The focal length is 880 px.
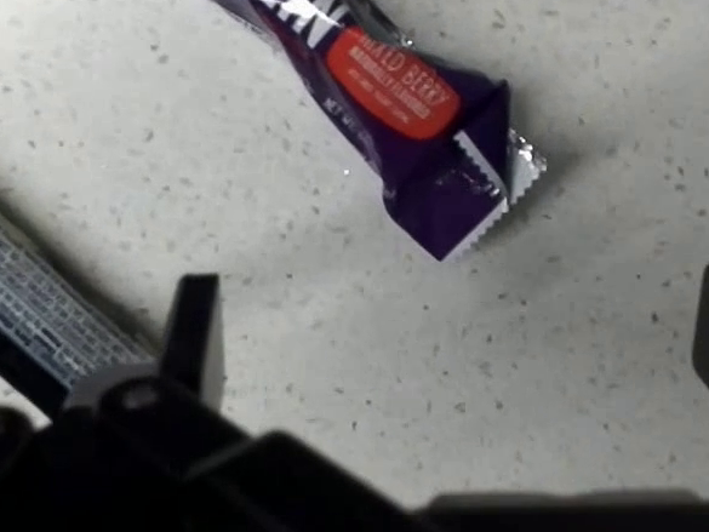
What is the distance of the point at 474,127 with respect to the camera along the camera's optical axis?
23.4 cm

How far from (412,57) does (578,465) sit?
0.143 m

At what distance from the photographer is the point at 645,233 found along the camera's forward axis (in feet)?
0.891

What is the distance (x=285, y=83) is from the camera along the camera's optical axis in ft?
0.855

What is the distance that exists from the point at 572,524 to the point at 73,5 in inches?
8.61

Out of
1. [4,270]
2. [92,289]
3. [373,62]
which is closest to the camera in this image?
[373,62]

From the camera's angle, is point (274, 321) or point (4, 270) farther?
point (274, 321)

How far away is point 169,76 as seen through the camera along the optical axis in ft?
0.853

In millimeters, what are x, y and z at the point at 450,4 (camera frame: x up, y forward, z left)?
(76, 256, -28)

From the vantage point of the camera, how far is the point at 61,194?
10.55 inches

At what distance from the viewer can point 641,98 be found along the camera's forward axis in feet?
0.861

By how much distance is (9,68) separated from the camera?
259 millimetres

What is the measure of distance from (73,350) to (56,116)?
0.233ft

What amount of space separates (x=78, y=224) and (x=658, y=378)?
0.186 metres

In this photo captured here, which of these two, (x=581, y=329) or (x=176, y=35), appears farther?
(x=581, y=329)

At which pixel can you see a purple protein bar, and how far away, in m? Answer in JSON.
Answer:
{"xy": [287, 7], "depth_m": 0.224}

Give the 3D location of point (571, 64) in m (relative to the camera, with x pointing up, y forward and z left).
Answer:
(0.059, 0.260, -0.063)

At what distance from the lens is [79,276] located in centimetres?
27.4
